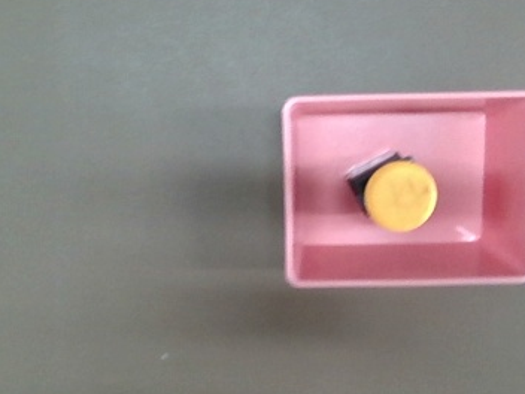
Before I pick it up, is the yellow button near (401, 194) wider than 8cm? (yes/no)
no
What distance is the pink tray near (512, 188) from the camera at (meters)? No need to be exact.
0.35m
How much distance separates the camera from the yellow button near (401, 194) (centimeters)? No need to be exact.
32cm
